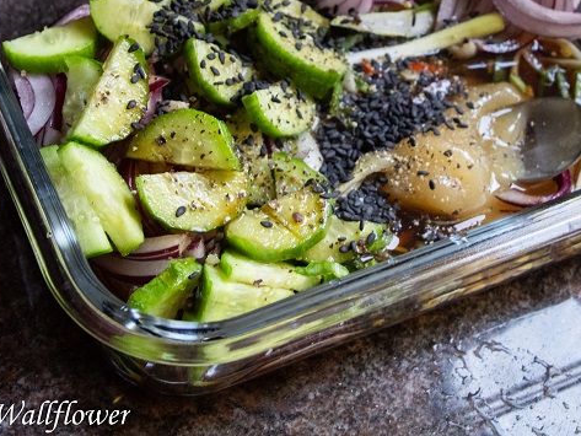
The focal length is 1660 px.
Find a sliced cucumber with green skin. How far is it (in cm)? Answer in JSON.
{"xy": [75, 205], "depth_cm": 40.1}
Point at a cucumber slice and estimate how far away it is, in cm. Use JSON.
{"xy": [139, 20], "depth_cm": 44.0}
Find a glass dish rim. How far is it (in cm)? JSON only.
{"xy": [297, 307], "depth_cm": 38.5}
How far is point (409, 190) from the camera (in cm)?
43.7
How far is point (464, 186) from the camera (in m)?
0.437
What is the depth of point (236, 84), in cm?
43.6
